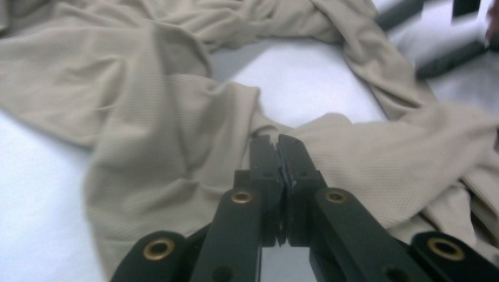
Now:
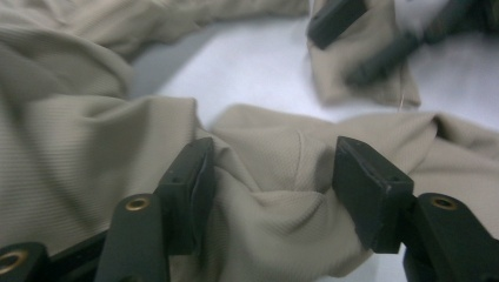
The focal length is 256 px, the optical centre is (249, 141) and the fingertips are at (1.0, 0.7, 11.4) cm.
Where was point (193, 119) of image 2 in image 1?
[255, 104]
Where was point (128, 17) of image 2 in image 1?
[221, 23]
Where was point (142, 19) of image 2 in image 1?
[229, 27]
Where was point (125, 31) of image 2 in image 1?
[217, 34]
